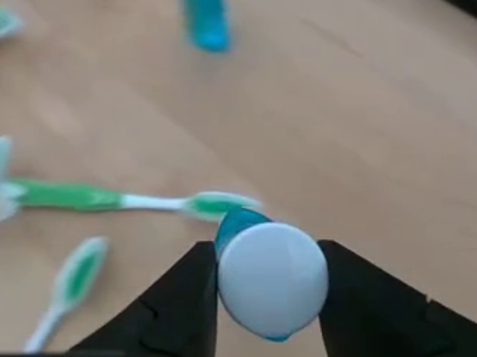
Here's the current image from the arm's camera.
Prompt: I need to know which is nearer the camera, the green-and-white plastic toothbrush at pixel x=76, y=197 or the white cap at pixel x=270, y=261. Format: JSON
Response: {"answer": "white cap"}

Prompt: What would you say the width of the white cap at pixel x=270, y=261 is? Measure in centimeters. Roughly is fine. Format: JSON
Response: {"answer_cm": 2}

